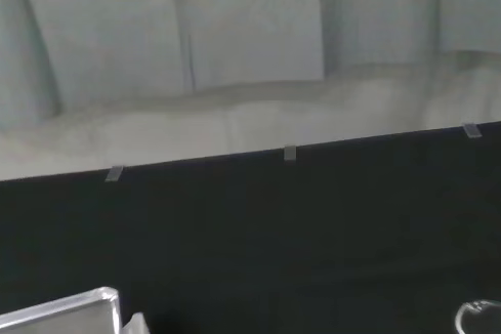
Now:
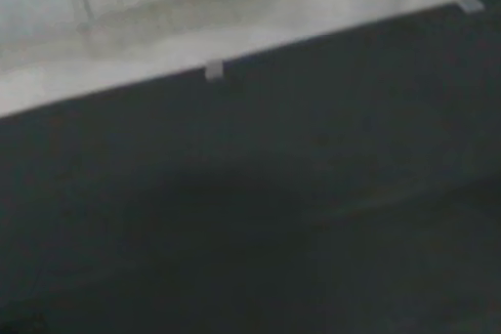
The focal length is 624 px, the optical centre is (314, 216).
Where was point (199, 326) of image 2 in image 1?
[284, 325]
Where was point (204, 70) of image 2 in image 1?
[283, 153]
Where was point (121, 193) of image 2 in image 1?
[230, 236]
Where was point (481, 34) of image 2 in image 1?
[475, 156]
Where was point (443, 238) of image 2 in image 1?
[429, 293]
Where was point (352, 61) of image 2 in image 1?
[386, 163]
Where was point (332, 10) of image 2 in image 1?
[373, 105]
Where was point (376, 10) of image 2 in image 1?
[407, 109]
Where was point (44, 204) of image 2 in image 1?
[180, 237]
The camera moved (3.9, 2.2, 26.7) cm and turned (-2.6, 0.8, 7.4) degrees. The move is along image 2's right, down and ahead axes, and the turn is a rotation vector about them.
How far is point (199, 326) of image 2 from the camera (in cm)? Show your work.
Same point in image 1: (284, 325)
Lens distortion: small
With the camera's turn undone = (284, 325) rotated by (2.6, -0.8, -7.4) degrees = (288, 300)
Parallax in x = 288 - 199 = 89 px
Pixels from centre = 288 - 314 = -26 px
Depth = (focal length * move right - pixels from centre * move ahead) / parallax = (624 * 3.9 - (-26) * 26.7) / 89 = (2433.6 - (-694.2)) / 89 = 3127.8 / 89 = 35.1 cm
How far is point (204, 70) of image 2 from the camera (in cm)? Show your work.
Same point in image 1: (283, 153)
Lens distortion: small
With the camera's turn undone = (283, 153) rotated by (2.6, -0.8, -7.4) degrees = (264, 129)
Parallax in x = 264 - 204 = 60 px
Pixels from centre = 264 - 314 = -50 px
Depth = (focal length * move right - pixels from centre * move ahead) / parallax = (624 * 3.9 - (-50) * 26.7) / 60 = (2433.6 - (-1335)) / 60 = 3768.6 / 60 = 62.8 cm
